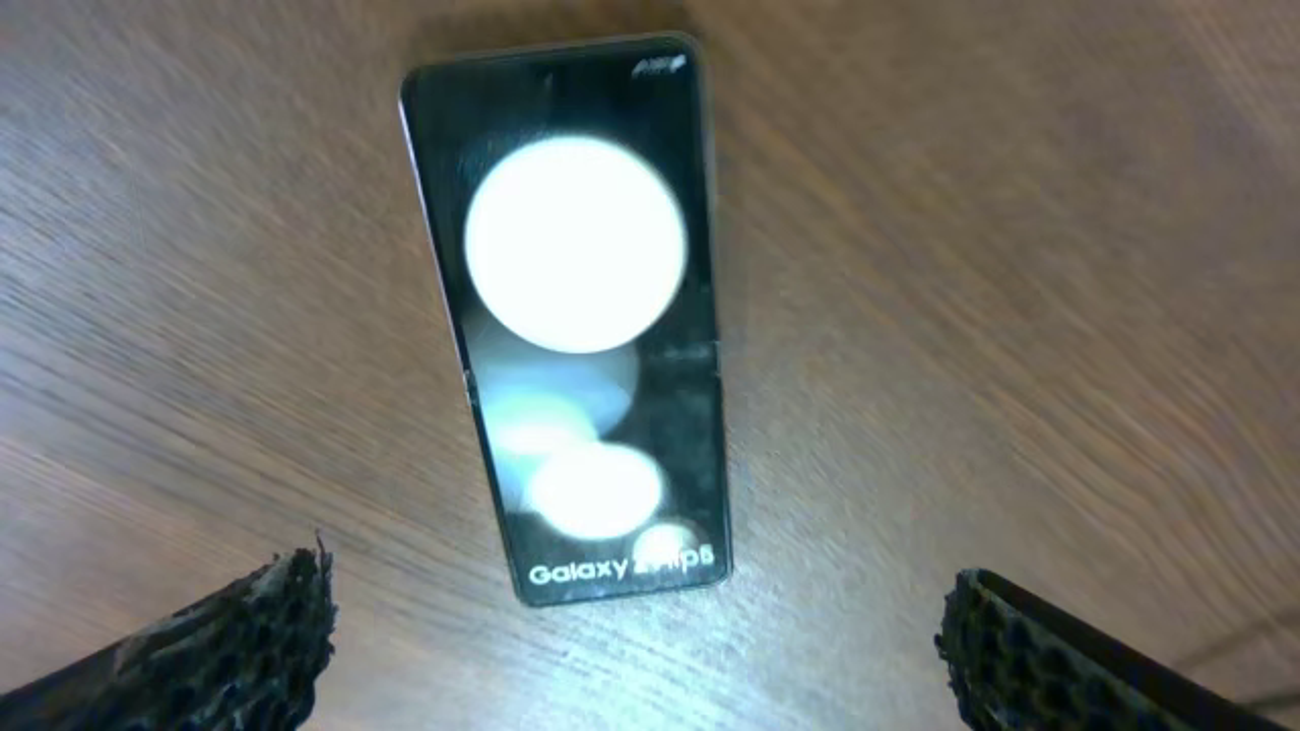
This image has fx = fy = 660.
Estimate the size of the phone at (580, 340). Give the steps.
True span: about 16.4 cm
Edges: (547, 46), (610, 595)
Apparent span = sqrt((610 - 547)^2 + (595 - 46)^2) = 553 px
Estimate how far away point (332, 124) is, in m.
0.17
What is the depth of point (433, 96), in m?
0.16
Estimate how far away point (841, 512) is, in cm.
22.4
